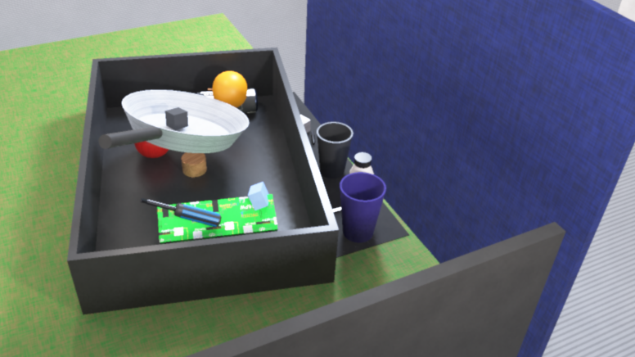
What's the additional depth of the cylinder seen at (194, 164) compared with the screwdriver seen at (189, 213), in metres? Just the number. -> 0.2
What's the additional depth of the cup seen at (358, 210) compared with the point at (258, 345), in metres? Just the number. -> 0.4
What's the additional depth of the point at (252, 112) compared with the point at (256, 236), in metres? Just the number. -> 0.5
